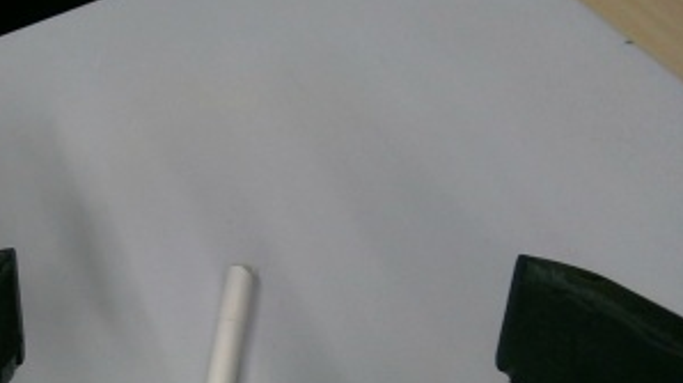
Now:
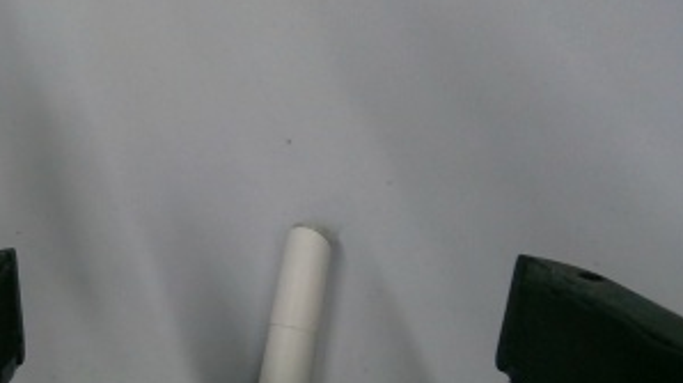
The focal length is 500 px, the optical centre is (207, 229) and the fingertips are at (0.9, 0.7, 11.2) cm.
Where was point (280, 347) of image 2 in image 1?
[224, 335]
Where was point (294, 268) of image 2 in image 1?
[232, 289]
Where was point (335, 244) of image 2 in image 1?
[256, 277]
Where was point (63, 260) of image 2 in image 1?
[90, 291]
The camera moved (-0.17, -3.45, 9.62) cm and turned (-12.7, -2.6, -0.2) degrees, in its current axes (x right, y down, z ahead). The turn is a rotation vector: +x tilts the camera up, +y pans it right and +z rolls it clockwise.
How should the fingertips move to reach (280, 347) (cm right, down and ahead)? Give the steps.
Same point in image 1: (224, 335)
Lens distortion: small
Without the rotation = (224, 335) rotated by (12.7, 2.6, 0.2) degrees = (246, 223)
Parallax in y = 223 - 347 = -124 px
Pixels from centre = 223 - 229 = -6 px
Depth = (focal length * move down - pixels from centre * move ahead) / parallax = (500 * (-3.45) - (-6) * 9.62) / (-124) = (-1725 - (-57.72)) / (-124) = -1667.28 / (-124) = 13.4 cm
Right of the camera = (x - centre x) * depth / focal length = (280 - 207) * 13.4 / 500 = 2.0 cm
Down from the camera = (y - centre y) * depth / focal length = (347 - 229) * 13.4 / 500 = 3.2 cm
From the fingertips = (right, down, depth) - fingertips = (2.0, 3.2, 13.4) - (0.9, 0.7, 11.2) = (1.1, 2.5, 2.2) cm
Is that point where the fingertips would close? no
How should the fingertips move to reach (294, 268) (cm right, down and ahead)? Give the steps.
Same point in image 1: (232, 289)
Lens distortion: small
Without the rotation = (232, 289) rotated by (12.7, 2.6, 0.2) degrees = (255, 178)
Parallax in y = 178 - 268 = -90 px
Pixels from centre = 178 - 229 = -51 px
Depth = (focal length * move down - pixels from centre * move ahead) / parallax = (500 * (-3.45) - (-51) * 9.62) / (-90) = (-1725 - (-490.62)) / (-90) = -1234.38 / (-90) = 13.7 cm
Right of the camera = (x - centre x) * depth / focal length = (294 - 207) * 13.7 / 500 = 2.4 cm
Down from the camera = (y - centre y) * depth / focal length = (268 - 229) * 13.7 / 500 = 1.1 cm
From the fingertips = (right, down, depth) - fingertips = (2.4, 1.1, 13.7) - (0.9, 0.7, 11.2) = (1.5, 0.4, 2.5) cm
Is that point where the fingertips would close? no
